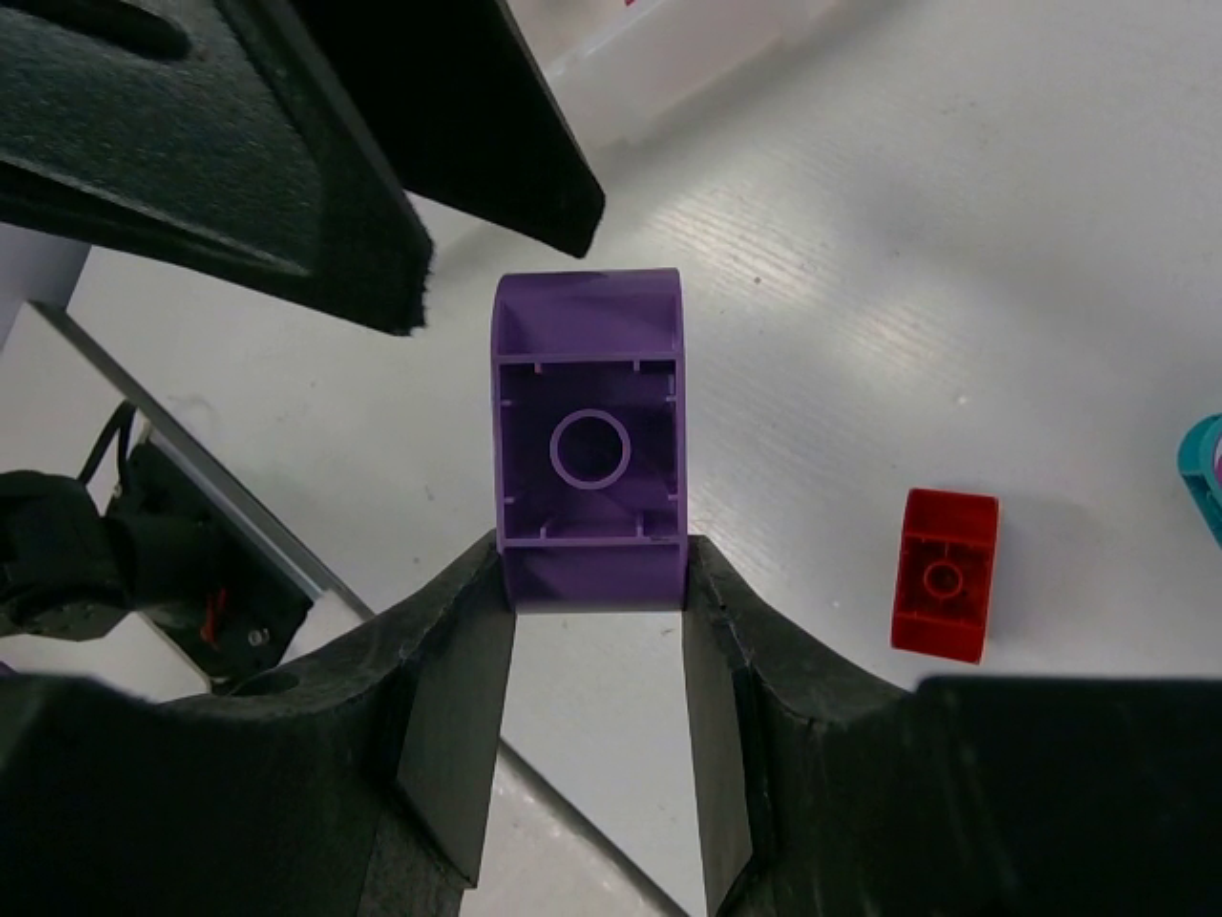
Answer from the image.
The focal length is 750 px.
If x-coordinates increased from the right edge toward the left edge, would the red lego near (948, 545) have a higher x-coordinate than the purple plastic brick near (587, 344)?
no

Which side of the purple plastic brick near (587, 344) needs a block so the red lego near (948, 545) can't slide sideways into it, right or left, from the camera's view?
right

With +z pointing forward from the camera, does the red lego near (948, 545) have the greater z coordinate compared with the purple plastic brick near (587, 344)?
yes

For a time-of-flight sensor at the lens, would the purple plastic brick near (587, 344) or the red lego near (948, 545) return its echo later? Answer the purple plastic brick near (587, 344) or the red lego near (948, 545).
the red lego

